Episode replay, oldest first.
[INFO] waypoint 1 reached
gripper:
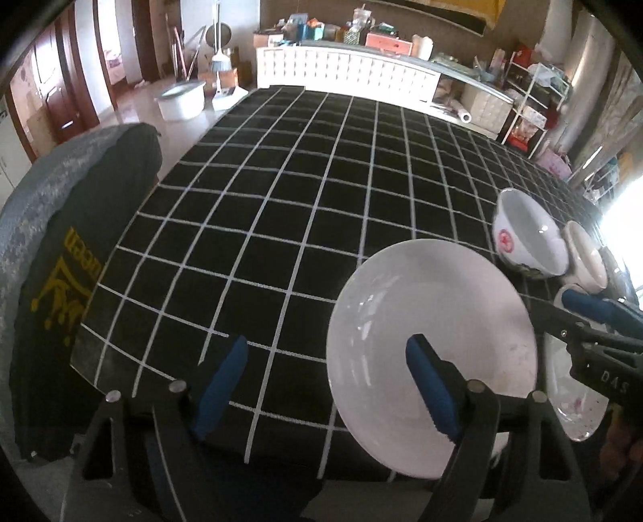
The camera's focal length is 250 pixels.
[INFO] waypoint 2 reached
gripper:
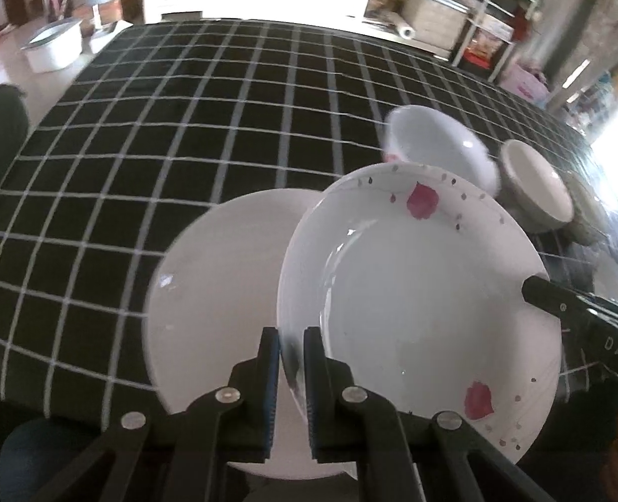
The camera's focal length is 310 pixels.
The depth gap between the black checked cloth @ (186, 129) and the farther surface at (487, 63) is one hundred thirteen centimetres.
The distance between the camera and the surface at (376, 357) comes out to sixteen centimetres.
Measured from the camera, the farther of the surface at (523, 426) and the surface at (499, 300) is the surface at (499, 300).
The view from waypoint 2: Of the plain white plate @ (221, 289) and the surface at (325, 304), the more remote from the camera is the plain white plate @ (221, 289).
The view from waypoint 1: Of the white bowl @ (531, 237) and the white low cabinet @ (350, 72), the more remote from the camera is the white low cabinet.
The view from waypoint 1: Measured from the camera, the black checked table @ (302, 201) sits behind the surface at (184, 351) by nine centimetres.
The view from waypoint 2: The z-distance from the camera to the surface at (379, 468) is five centimetres.
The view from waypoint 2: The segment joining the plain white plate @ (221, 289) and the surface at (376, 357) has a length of ten centimetres.
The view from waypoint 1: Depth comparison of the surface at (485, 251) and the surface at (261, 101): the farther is the surface at (261, 101).
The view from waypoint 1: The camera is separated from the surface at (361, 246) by twenty-three centimetres.
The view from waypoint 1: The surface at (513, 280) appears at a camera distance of twenty-two centimetres.
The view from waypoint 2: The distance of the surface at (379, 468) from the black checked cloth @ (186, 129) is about thirty-one centimetres.
